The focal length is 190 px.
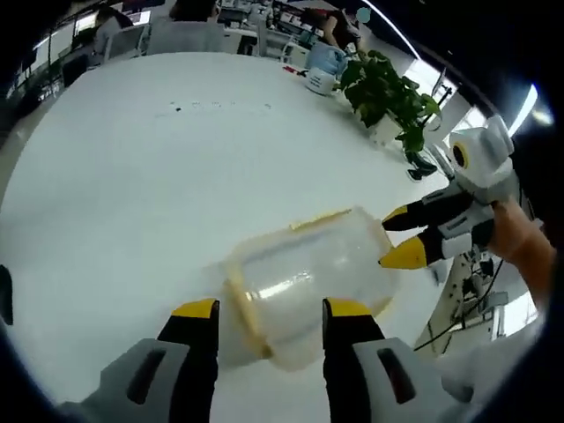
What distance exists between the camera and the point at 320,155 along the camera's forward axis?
1.165ft

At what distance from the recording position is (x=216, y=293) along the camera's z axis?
0.170 metres

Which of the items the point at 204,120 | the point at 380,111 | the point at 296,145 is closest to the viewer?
the point at 204,120

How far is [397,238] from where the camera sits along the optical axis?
32.5 centimetres

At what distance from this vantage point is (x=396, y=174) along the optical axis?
0.475m

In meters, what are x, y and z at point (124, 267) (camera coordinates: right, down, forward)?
(-0.161, 0.057, 0.141)

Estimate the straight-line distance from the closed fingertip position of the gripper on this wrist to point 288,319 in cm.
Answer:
8.8

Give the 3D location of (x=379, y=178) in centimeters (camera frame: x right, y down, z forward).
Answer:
(25.4, -8.8, 41.3)

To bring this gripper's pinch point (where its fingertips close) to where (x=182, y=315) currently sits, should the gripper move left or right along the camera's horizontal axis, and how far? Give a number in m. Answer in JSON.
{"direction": "left", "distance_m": 0.046}

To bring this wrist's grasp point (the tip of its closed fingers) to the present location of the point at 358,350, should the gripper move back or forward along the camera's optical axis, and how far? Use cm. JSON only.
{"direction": "back", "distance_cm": 7.2}

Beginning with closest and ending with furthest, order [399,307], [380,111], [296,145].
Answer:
[399,307]
[296,145]
[380,111]

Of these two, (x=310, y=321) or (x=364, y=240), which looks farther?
(x=364, y=240)

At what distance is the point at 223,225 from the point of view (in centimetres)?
21.1

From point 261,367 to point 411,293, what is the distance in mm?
300

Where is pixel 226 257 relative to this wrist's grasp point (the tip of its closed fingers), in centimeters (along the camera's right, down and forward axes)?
(-5.3, -0.3, 6.9)

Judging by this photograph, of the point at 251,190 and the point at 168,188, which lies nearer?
the point at 168,188

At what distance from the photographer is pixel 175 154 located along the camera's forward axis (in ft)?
0.772

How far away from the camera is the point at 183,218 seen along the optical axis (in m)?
0.196

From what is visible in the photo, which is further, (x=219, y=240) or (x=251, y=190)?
(x=251, y=190)

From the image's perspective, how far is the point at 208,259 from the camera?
18.5cm

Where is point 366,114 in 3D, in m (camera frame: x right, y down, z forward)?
(0.279, -0.315, 0.483)

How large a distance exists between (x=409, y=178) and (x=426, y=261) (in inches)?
20.95

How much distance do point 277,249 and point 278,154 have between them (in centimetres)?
17.0

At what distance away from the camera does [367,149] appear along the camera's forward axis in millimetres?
475

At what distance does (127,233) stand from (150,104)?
0.292m

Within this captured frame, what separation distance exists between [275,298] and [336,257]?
10.5cm

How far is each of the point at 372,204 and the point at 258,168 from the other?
23.4 centimetres
